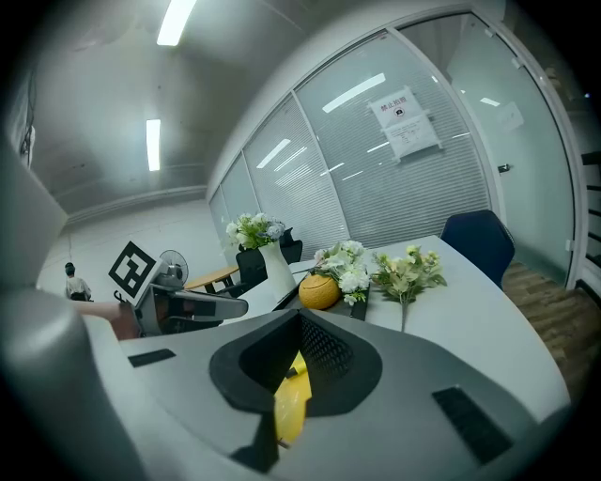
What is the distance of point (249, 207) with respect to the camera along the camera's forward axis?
6.837 feet

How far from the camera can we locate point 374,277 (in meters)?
0.41

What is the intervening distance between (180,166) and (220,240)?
80.15 inches

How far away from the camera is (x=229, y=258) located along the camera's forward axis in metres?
3.29

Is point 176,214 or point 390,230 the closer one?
point 390,230

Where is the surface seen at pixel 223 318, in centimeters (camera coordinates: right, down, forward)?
(-10.1, 10.3, 16.0)

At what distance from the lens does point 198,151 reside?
8.410 ft

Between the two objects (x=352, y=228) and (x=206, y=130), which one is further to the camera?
(x=206, y=130)

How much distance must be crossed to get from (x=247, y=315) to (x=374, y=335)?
0.54 meters

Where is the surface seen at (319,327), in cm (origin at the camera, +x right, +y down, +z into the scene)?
(1.2, 5.3, 7.7)

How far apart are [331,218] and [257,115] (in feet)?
5.60

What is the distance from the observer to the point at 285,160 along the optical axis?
1.40 metres

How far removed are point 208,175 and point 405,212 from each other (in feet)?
12.77

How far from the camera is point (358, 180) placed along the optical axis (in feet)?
3.29

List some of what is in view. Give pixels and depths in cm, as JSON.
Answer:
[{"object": "flowers", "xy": [406, 267], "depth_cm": 31.4}]

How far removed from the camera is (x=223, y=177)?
243.4cm

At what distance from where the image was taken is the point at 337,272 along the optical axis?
1.041ft

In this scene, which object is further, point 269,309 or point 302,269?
point 302,269
